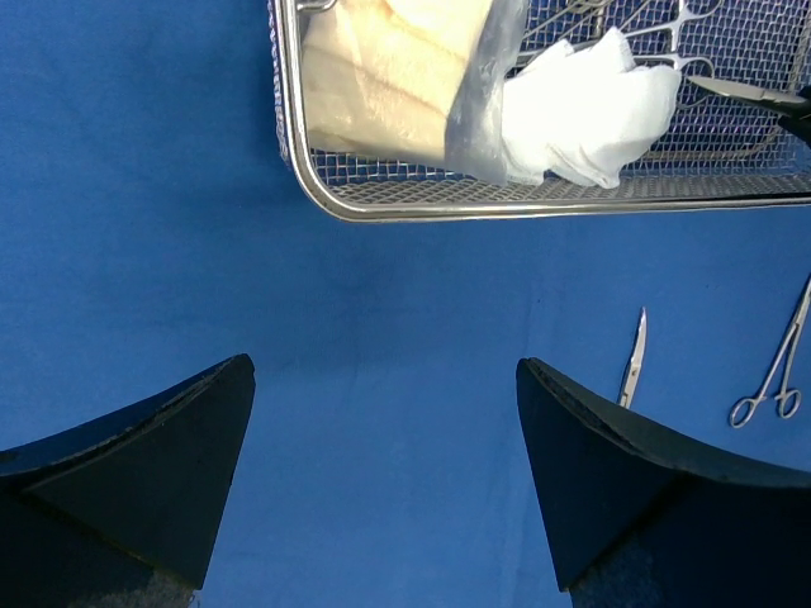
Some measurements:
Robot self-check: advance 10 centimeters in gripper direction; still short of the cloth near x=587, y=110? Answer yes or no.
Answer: Yes.
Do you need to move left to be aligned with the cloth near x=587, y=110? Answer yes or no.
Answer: No.
